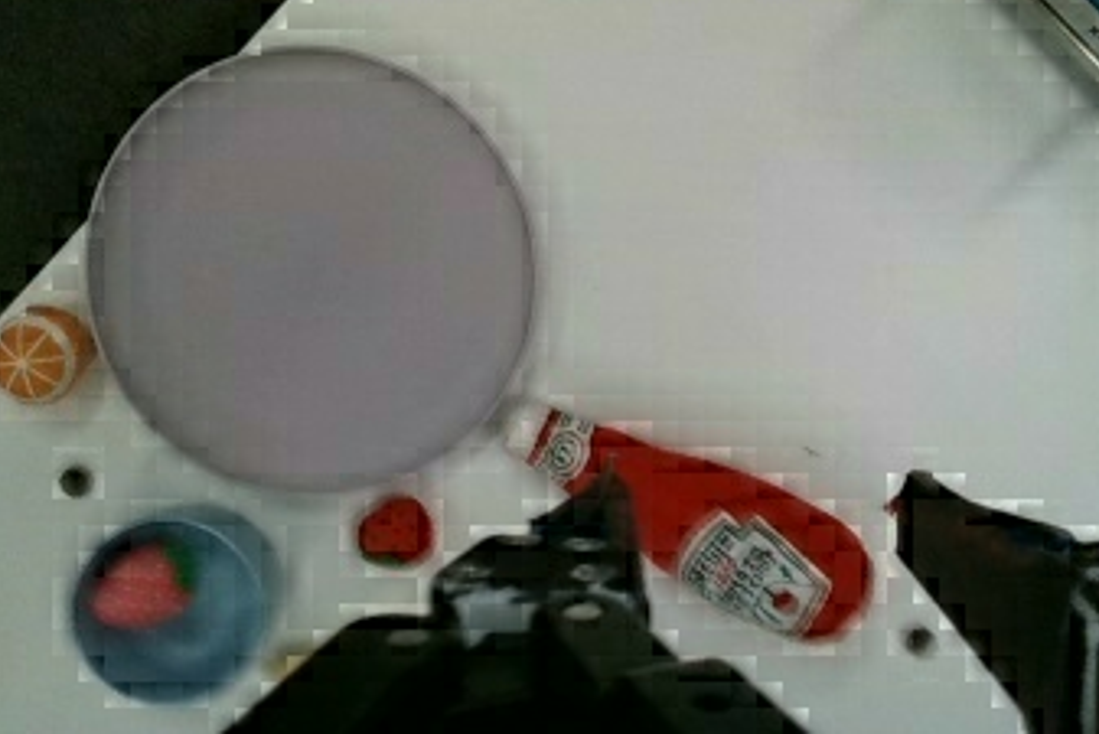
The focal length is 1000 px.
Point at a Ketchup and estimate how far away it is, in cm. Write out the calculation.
Position in the image: (735, 536)
Opposite edges: (509, 427), (862, 604)
Apparent span = √((862 − 509)² + (604 − 427)²) = 395 px
True span ≈ 21.5 cm
Distance from the camera = focal length × true span ÷ apparent span = 1000 × 21.5 ÷ 395 = 54.4 cm
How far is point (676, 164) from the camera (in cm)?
58.1
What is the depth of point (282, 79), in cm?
56.8
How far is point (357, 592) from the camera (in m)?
0.572
